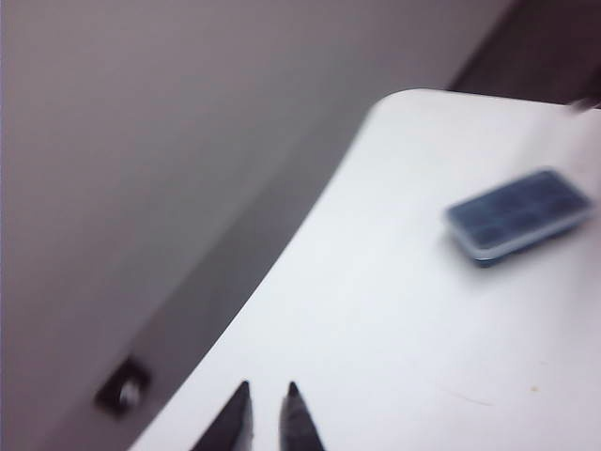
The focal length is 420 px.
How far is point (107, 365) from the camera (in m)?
0.703
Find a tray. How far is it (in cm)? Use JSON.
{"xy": [518, 214], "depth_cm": 38.2}
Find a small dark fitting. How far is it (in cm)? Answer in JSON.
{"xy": [123, 389], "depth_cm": 74.9}
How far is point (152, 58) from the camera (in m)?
0.605
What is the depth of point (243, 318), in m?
0.423
